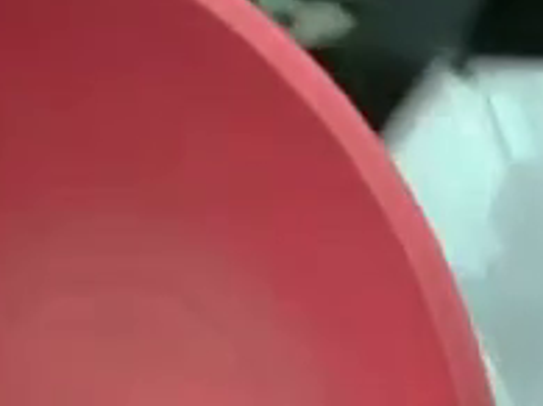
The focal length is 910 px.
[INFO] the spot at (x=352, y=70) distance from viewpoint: 248 millimeters
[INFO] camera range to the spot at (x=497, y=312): 382 millimeters
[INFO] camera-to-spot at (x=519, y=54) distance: 260 millimeters
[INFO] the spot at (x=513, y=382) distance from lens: 359 millimeters
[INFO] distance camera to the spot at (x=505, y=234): 403 millimeters
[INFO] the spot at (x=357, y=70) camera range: 248 millimeters
